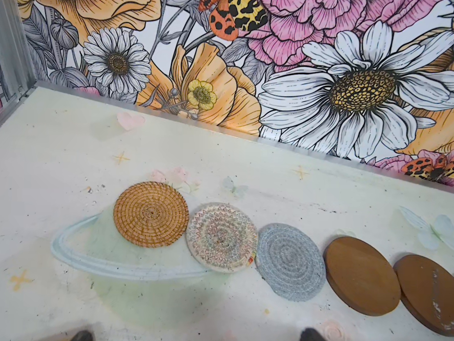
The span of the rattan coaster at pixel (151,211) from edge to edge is 4.2 in.
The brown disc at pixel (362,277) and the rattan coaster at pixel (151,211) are 12.4 in apart.
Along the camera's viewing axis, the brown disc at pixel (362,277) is 15.5 in out.
